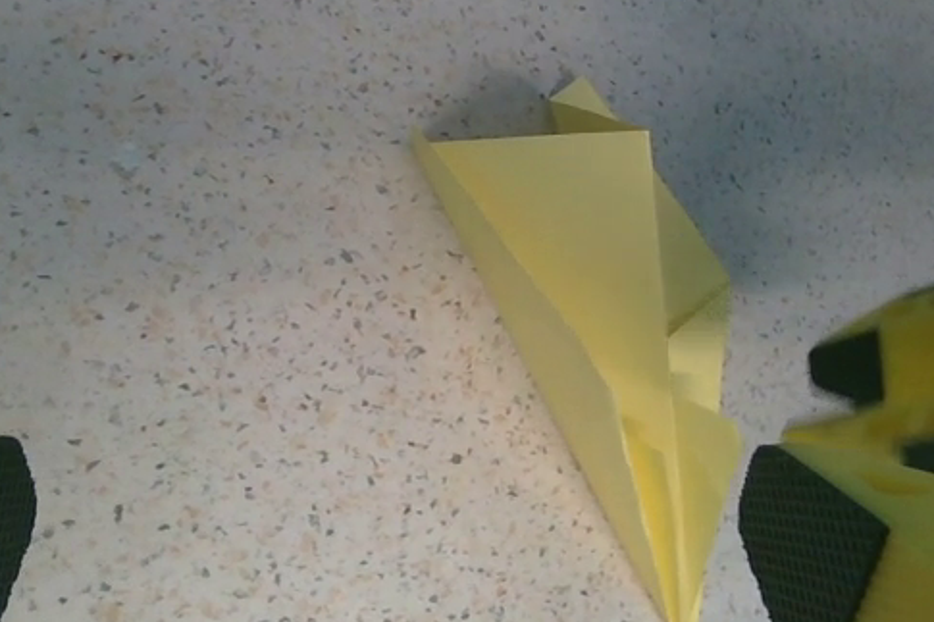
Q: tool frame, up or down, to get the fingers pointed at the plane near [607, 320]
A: Shift down.
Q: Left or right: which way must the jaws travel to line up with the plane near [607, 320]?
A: Right, no doubt.
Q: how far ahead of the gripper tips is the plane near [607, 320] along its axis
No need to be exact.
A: Approx. 13 centimeters.
